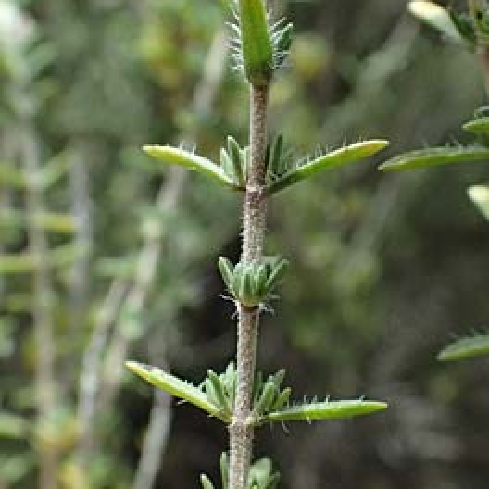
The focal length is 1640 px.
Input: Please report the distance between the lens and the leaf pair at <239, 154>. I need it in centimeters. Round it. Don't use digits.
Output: Eleven centimetres.
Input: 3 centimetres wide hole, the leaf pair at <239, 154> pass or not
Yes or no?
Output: Yes.
